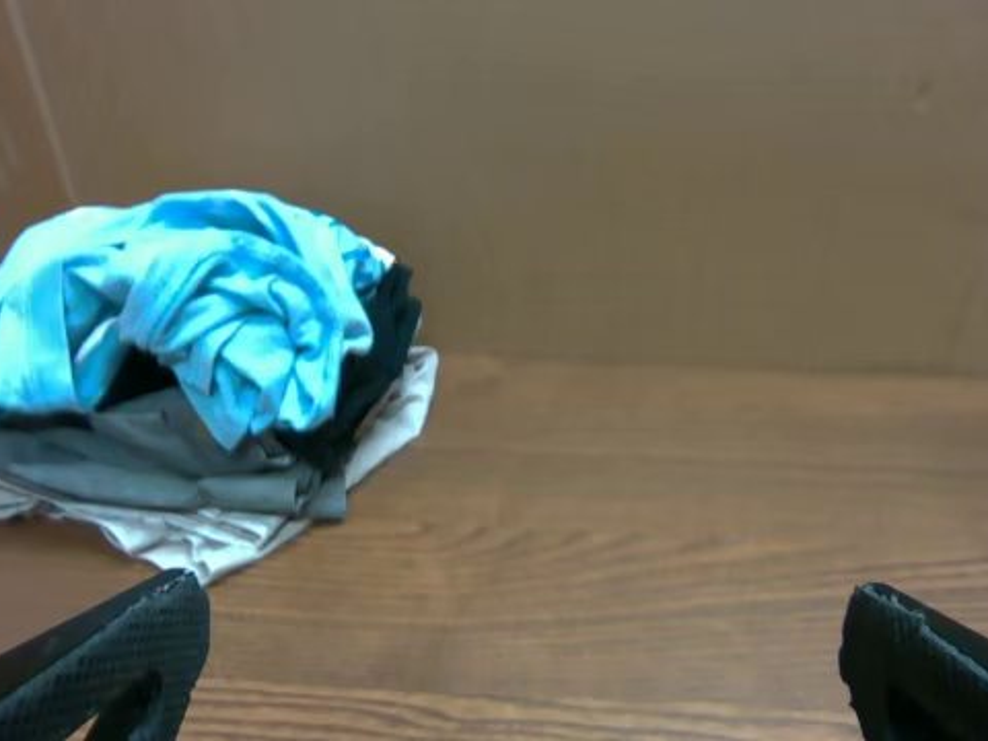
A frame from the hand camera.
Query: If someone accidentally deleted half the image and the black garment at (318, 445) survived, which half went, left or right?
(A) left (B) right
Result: (B)
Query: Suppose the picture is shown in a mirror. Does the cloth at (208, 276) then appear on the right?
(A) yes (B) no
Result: (A)
